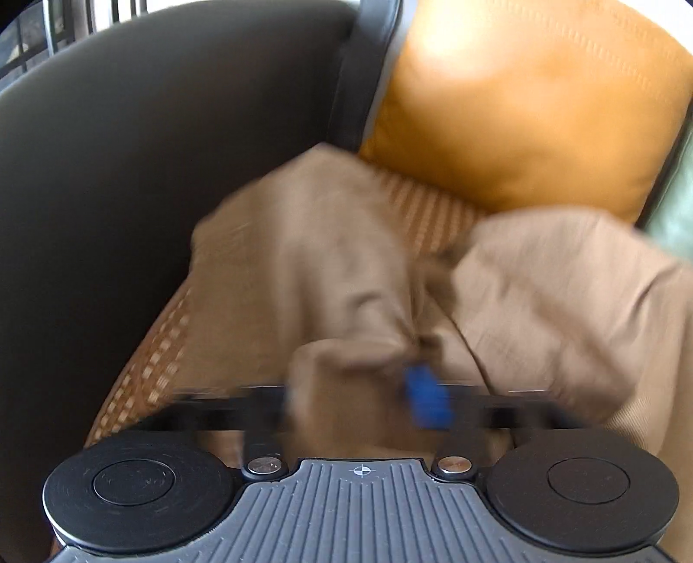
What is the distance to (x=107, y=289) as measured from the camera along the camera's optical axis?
0.624ft

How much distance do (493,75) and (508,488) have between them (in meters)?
0.402

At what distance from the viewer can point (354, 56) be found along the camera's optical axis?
39.4 cm

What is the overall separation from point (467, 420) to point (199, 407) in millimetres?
75

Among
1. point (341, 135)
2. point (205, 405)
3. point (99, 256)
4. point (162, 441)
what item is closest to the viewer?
point (162, 441)

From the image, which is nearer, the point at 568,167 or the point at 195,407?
the point at 195,407

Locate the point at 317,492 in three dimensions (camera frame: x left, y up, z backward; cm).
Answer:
(0.8, -3.8, -5.3)

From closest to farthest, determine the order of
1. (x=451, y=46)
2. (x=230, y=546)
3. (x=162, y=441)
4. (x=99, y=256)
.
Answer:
1. (x=230, y=546)
2. (x=162, y=441)
3. (x=99, y=256)
4. (x=451, y=46)

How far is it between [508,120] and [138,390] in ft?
1.504

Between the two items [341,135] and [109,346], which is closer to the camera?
[109,346]

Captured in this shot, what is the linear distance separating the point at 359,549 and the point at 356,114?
0.482m

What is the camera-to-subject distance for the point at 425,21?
11.54 inches

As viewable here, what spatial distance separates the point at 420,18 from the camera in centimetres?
29.8

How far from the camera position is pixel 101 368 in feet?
0.626

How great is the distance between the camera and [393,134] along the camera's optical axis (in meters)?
0.388

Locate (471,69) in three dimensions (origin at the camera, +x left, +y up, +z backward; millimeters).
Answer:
(-132, 266, -297)

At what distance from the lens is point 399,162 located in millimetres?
399

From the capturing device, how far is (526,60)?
0.866 feet

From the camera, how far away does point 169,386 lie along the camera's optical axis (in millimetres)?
198

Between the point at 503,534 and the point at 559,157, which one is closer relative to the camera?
the point at 503,534

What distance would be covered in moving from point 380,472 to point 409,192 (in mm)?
362

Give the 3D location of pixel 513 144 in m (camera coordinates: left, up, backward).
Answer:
(-0.180, 0.176, -0.320)

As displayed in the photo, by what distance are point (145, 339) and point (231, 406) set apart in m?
0.201
